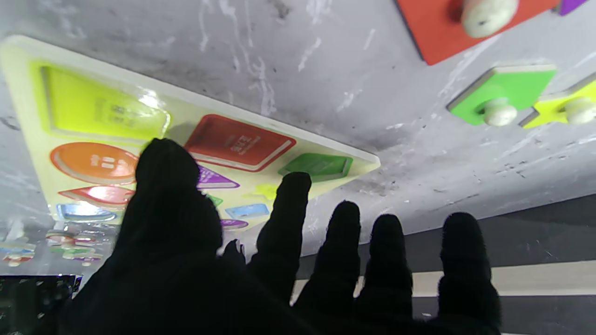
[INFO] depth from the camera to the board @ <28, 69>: 0.078 m.
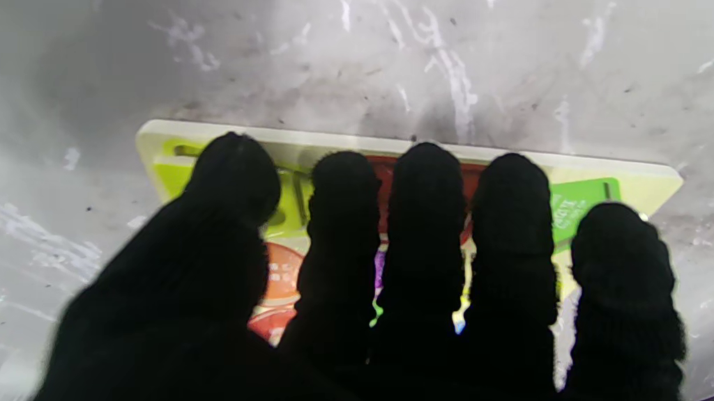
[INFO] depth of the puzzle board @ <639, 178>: 0.129 m.
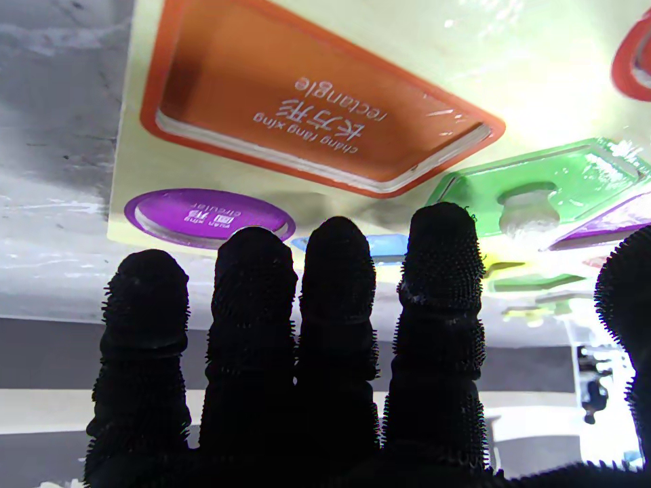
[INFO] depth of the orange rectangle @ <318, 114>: 0.068 m.
